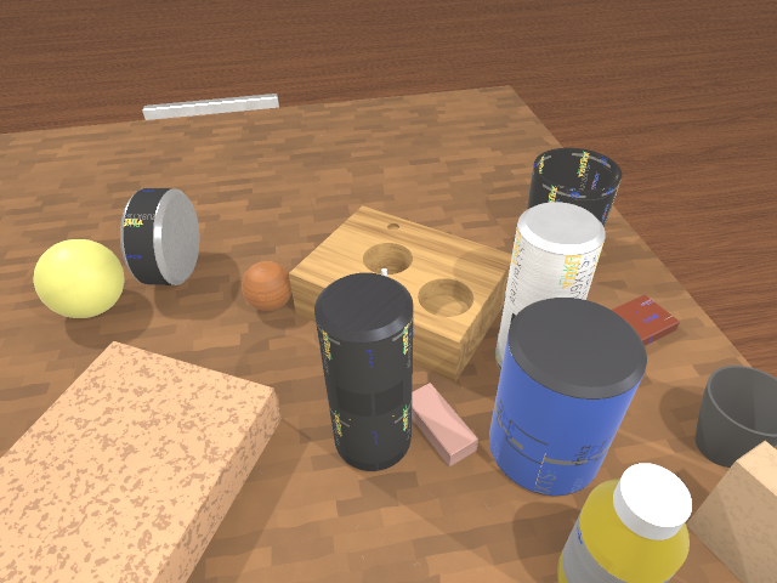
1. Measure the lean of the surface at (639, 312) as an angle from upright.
90°
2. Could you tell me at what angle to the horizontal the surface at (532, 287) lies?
90°
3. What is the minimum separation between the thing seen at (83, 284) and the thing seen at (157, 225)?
0.7 cm
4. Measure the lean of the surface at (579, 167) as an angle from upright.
1°
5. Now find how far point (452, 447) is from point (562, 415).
9.3 cm
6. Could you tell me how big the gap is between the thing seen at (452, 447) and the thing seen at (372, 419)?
0.5 cm
